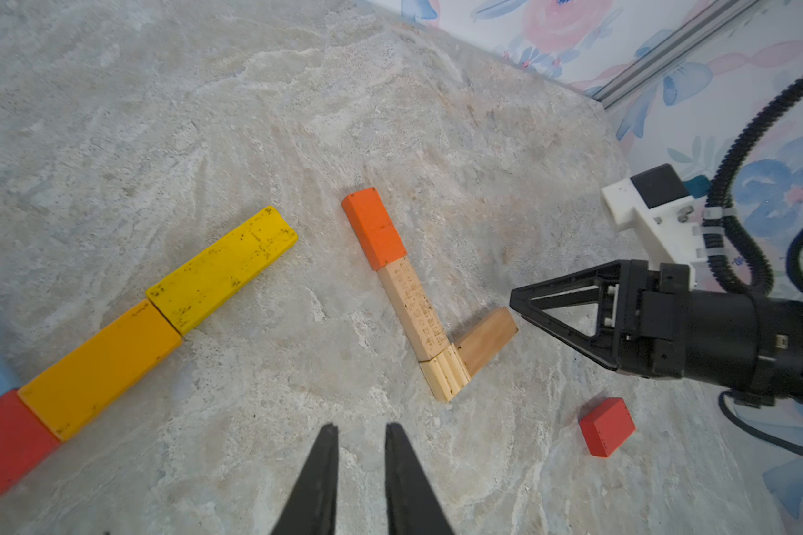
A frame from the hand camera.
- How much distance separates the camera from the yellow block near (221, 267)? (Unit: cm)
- approximately 19.4 centimetres
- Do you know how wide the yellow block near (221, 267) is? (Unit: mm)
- approximately 31 millimetres
